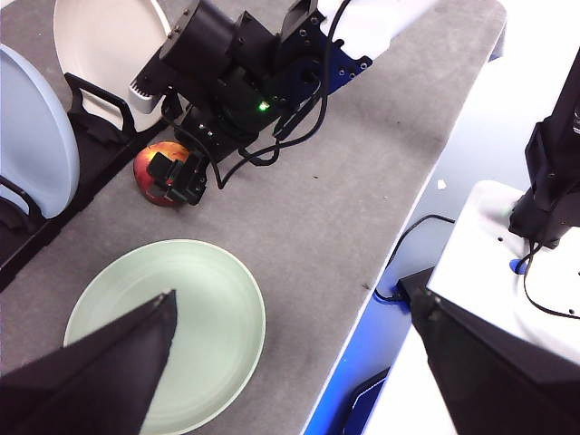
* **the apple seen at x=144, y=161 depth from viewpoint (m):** 0.473
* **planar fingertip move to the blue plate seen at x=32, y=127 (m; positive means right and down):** (-0.290, -0.006)
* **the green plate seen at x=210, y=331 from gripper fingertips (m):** 0.328
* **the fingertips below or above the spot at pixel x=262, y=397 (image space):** above
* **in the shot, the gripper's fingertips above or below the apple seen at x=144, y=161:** below
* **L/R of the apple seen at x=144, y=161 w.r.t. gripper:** left
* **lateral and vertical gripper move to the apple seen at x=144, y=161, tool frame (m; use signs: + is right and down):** (-0.174, 0.033)
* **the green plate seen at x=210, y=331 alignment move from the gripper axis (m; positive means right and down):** (-0.090, 0.192)
